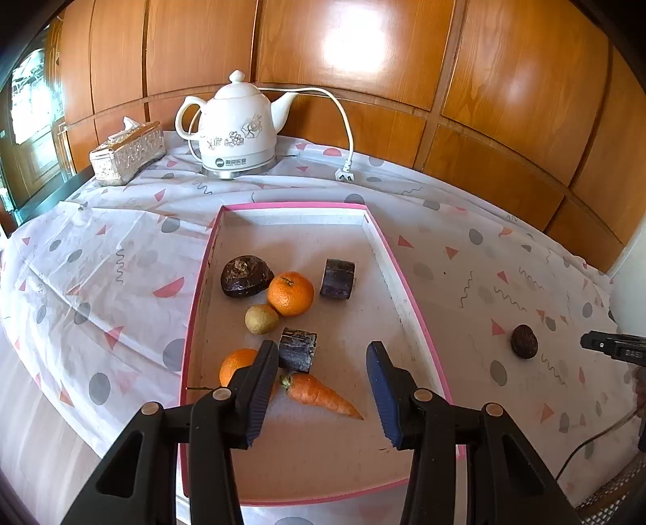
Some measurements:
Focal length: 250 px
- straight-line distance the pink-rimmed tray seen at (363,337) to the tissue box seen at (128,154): 56.4cm
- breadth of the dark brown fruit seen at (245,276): 4.8cm
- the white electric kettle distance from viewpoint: 33.1cm
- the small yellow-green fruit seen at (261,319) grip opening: 2.8cm
